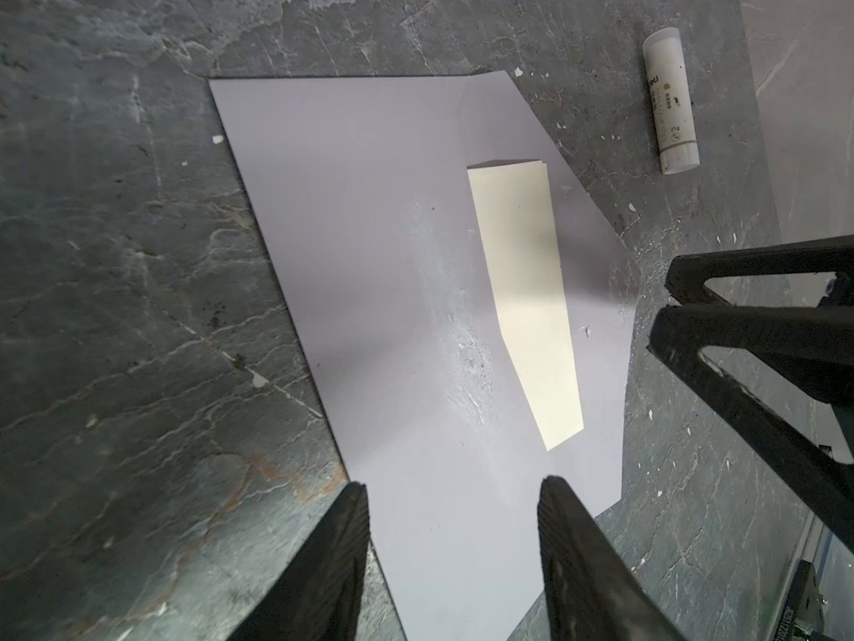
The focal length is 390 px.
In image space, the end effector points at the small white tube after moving up.
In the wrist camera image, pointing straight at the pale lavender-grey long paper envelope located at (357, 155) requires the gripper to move up.
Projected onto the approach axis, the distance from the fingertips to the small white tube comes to 25.9 centimetres.
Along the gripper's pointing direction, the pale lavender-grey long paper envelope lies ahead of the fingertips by 8.8 centimetres.
